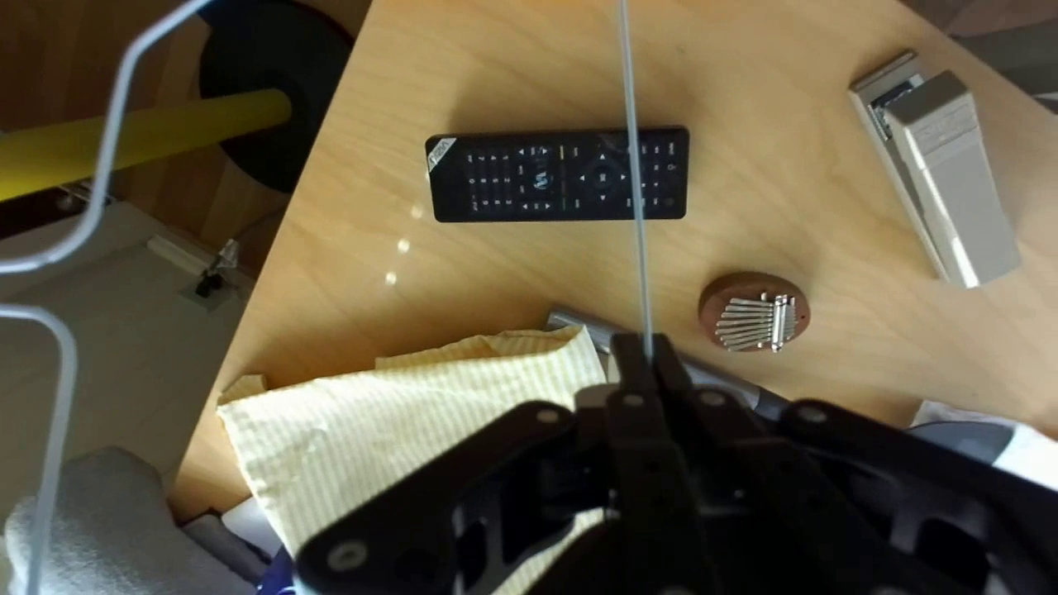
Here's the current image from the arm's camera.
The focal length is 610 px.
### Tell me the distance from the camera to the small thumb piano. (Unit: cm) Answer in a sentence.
From the lens, the small thumb piano is about 40.0 cm away.

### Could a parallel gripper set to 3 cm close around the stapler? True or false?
False.

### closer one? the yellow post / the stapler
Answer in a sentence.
Between the yellow post and the stapler, the lens is nearest to the stapler.

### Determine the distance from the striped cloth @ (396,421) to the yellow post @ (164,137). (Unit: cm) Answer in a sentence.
The direct distance between the striped cloth and the yellow post works out to 66.1 cm.

